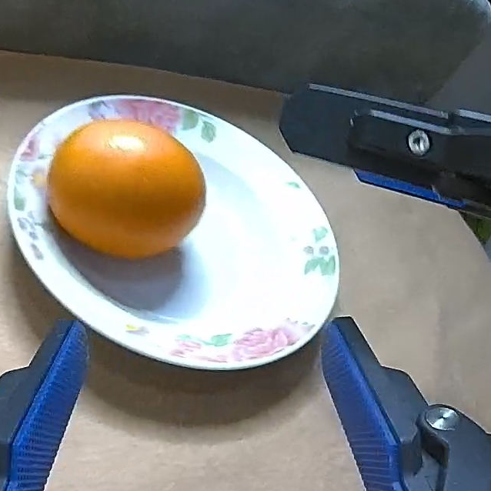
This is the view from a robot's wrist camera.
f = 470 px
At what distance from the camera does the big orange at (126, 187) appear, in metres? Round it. 0.19 metres
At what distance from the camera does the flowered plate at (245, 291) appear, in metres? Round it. 0.25 metres
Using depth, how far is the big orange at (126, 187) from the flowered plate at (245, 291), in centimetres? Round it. 9 centimetres
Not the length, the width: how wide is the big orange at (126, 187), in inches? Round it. 3 inches
